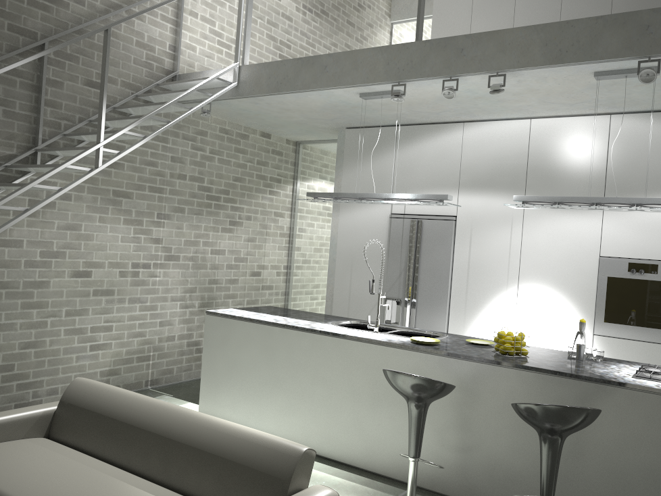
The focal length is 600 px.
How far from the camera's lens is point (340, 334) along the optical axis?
4554 millimetres

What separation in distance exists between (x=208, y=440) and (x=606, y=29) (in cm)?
355

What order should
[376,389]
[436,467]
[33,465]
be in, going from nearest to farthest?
1. [33,465]
2. [436,467]
3. [376,389]

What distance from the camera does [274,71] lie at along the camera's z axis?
5.53 m

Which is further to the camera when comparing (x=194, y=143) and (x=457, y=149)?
(x=194, y=143)

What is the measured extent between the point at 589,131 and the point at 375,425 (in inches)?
128

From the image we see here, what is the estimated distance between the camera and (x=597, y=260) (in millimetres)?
5323

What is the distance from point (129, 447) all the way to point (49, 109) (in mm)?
3293

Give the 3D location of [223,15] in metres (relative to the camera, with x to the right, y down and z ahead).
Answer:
(-1.22, -2.63, 6.82)

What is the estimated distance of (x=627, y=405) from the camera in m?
3.44

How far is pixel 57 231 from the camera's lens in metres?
5.33

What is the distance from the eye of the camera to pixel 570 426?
120 inches

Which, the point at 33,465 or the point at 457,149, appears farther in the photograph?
the point at 457,149

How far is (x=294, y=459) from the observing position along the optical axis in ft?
8.94

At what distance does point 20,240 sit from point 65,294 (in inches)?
25.4

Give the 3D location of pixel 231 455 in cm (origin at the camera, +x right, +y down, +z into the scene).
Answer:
(-47, 100, 287)

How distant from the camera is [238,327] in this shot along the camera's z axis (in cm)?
514

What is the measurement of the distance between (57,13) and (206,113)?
5.03 feet

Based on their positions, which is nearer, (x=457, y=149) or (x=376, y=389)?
(x=376, y=389)

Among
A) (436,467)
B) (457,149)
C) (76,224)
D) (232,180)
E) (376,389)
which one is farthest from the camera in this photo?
(232,180)

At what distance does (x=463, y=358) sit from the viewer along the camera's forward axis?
4.01 meters

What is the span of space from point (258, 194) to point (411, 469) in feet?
14.9

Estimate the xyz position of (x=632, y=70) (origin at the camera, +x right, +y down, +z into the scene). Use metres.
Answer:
(2.06, -1.21, 4.08)
